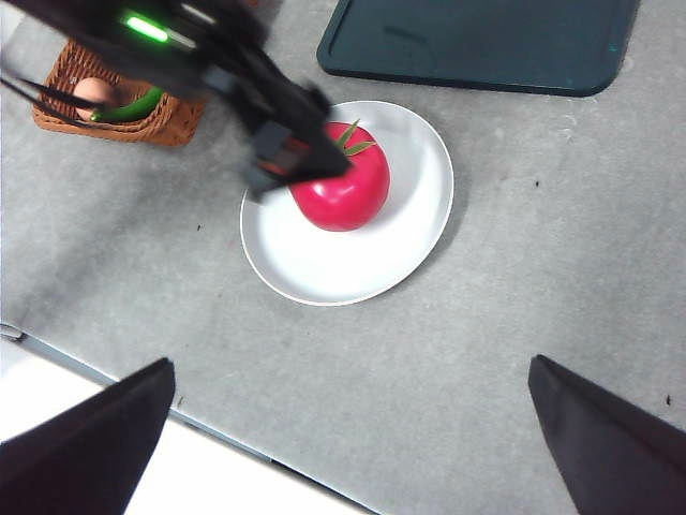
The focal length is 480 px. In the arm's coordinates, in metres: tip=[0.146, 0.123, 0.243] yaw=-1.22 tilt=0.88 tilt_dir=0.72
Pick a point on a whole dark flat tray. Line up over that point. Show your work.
Whole dark flat tray: pixel (482, 44)
Where the gripper would land: (488, 438)
Offset right in the image ≈ 0.031 m
Offset up in the image ≈ 0.315 m
Image right, in the arm's axes = (cos(yaw), sin(yaw)) = (cos(-1.22), sin(-1.22)) = (0.344, -0.939)
Image up, in the arm's axes = (-sin(yaw), cos(yaw)) = (0.939, 0.344)
Move = offset right × image right + offset up × image up = 0.031 × (0.344, -0.939) + 0.315 × (0.939, 0.344) = (0.306, 0.079) m
New position = tip + move = (0.146, 0.123) + (0.306, 0.079) = (0.452, 0.202) m
Distance to move = √(0.306² + 0.079²) = 0.316 m
Lined up before moving (within 0.02 m)? 0.316 ≥ 0.02, so no
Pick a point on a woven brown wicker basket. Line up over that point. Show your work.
Woven brown wicker basket: pixel (162, 120)
Where the gripper would land: (488, 438)
Offset right in the image ≈ -0.247 m
Offset up in the image ≈ 0.267 m
Image right, in the arm's axes = (cos(yaw), sin(yaw)) = (cos(-1.22), sin(-1.22)) = (0.344, -0.939)
Image up, in the arm's axes = (-sin(yaw), cos(yaw)) = (0.939, 0.344)
Move = offset right × image right + offset up × image up = -0.247 × (0.344, -0.939) + 0.267 × (0.939, 0.344) = (0.166, 0.324) m
New position = tip + move = (0.146, 0.123) + (0.166, 0.324) = (0.312, 0.447) m
Distance to move = √(0.166² + 0.324²) = 0.364 m
Lined up before moving (within 0.02 m)? 0.364 ≥ 0.02, so no
